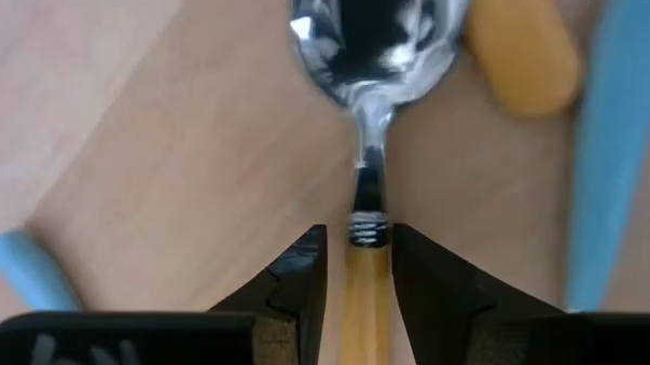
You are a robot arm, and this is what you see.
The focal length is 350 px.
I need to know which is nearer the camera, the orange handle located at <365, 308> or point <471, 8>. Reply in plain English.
Point <471, 8> is closest.

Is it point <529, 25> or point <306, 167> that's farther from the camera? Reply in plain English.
I'd go with point <306, 167>.

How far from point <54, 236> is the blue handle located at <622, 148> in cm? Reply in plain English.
That's roughly 17.9 centimetres.

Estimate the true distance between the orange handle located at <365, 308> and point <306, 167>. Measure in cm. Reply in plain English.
Estimated: 4.5 centimetres.

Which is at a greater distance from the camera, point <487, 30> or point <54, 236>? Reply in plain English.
Point <54, 236> lies farther out.

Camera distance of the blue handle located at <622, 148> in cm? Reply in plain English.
That's 8.5 centimetres.

